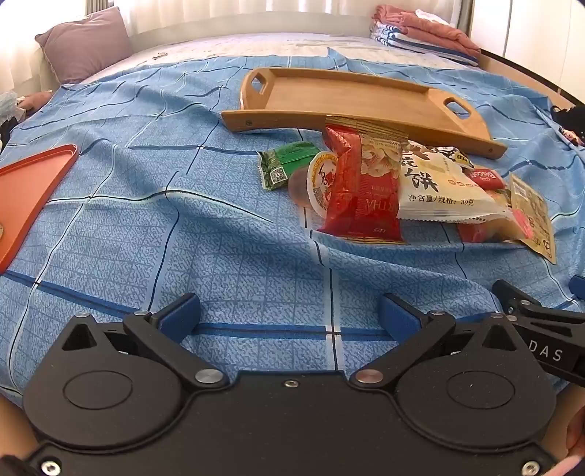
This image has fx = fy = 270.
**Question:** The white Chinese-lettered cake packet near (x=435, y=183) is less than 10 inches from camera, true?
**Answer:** Yes.

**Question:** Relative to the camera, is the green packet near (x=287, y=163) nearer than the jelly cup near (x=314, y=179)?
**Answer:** No.

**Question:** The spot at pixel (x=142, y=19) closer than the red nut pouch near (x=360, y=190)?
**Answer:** No.

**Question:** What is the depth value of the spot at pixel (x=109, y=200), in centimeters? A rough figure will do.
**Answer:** 21 centimeters.

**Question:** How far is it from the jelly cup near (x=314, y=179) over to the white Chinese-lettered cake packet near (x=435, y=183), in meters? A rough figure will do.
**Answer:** 0.10 meters.

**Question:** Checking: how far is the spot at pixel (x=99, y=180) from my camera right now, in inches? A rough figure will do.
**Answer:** 9 inches.

